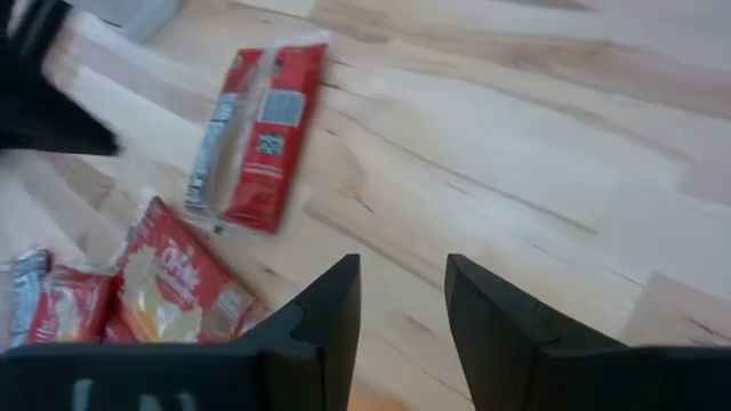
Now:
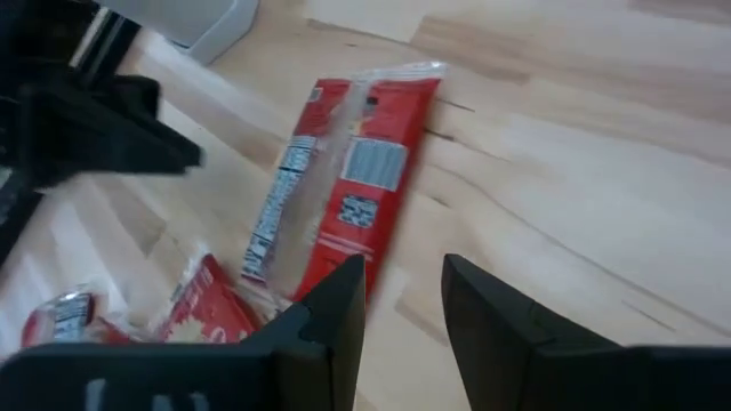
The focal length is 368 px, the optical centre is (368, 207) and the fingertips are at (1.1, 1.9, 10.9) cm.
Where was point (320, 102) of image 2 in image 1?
[241, 67]
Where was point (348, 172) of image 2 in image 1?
[263, 116]
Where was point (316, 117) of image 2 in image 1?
[238, 78]
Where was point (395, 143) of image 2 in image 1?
[296, 92]
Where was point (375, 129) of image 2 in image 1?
[281, 83]
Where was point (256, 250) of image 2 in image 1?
[195, 183]
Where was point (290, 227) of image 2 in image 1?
[221, 163]
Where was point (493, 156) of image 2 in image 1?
[367, 98]
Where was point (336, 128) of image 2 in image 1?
[253, 85]
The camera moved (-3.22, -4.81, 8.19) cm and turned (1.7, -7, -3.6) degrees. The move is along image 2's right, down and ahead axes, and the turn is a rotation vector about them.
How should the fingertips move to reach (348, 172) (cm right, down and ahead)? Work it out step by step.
In image 1: (263, 116)
Lens distortion: small
Without the rotation = (263, 116) rotated by (-1.7, 7, 3.6) degrees = (316, 125)
Parallax in y = 125 - 172 = -47 px
Pixels from centre = 125 - 207 = -82 px
Depth = (focal length * move down - pixels from centre * move ahead) / parallax = (368 * (-4.81) - (-82) * 8.19) / (-47) = (-1770.08 - (-671.58)) / (-47) = -1098.5 / (-47) = 23.4 cm
Right of the camera = (x - centre x) * depth / focal length = (348 - 368) * 23.4 / 368 = -1.3 cm
Down from the camera = (y - centre y) * depth / focal length = (172 - 207) * 23.4 / 368 = -2.2 cm
From the fingertips = (right, down, depth) - fingertips = (-1.3, -2.2, 23.4) - (1.1, 1.9, 10.9) = (-2.4, -4.1, 12.5) cm
Between the fingers? no
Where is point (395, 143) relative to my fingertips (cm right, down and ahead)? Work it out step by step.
In image 1: (296, 92)
Lens distortion: small
Without the rotation = (296, 92) rotated by (-1.7, 7, 3.6) degrees = (349, 103)
Parallax in x = 349 - 395 = -46 px
Pixels from centre = 349 - 368 = -19 px
Depth = (focal length * move right - pixels from centre * move ahead) / parallax = (368 * (-3.22) - (-19) * 8.19) / (-46) = (-1184.96 - (-155.61)) / (-46) = -1029.35 / (-46) = 22.4 cm
Right of the camera = (x - centre x) * depth / focal length = (395 - 368) * 22.4 / 368 = 1.6 cm
Down from the camera = (y - centre y) * depth / focal length = (143 - 207) * 22.4 / 368 = -3.9 cm
From the fingertips = (right, down, depth) - fingertips = (1.6, -3.9, 22.4) - (1.1, 1.9, 10.9) = (0.5, -5.8, 11.5) cm
Between the fingers? no
